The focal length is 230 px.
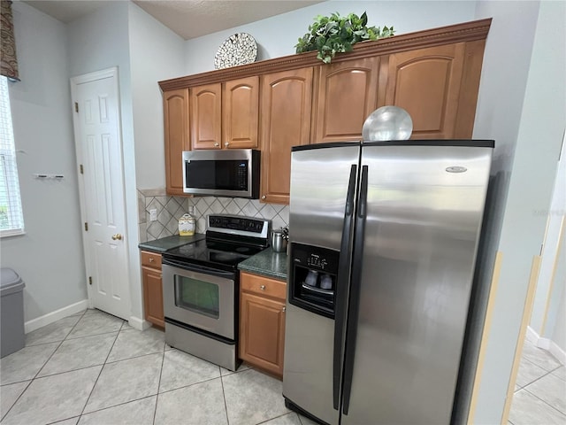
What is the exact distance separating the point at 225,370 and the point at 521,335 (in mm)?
1908

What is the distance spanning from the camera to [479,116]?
1.32 metres

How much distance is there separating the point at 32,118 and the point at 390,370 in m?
3.46

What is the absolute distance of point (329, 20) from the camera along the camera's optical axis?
5.18 feet

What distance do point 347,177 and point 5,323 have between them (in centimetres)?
296

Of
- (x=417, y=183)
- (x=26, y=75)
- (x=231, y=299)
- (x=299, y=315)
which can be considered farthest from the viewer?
(x=26, y=75)

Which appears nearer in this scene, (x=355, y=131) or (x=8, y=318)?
(x=355, y=131)

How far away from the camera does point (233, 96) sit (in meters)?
2.03

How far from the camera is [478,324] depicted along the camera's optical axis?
110 centimetres

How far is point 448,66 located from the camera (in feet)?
4.50

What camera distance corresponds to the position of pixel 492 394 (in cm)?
103

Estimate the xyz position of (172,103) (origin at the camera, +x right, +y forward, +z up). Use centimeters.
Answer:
(-110, 232, 108)

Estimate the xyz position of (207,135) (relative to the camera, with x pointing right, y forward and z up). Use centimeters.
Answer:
(-70, 218, 71)

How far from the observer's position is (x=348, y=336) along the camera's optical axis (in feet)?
4.04

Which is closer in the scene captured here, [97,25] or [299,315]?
[299,315]

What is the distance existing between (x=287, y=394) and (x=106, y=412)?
1.19 meters

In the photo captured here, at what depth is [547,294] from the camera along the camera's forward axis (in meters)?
1.81

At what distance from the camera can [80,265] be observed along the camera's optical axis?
265 cm

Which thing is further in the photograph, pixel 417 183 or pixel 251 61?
pixel 251 61

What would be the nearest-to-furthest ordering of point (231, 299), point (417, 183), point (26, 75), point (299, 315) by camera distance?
point (417, 183), point (299, 315), point (231, 299), point (26, 75)

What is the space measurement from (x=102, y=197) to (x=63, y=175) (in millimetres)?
470

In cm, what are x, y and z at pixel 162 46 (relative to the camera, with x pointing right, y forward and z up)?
(-119, 232, 164)

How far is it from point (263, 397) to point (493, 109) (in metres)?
2.25
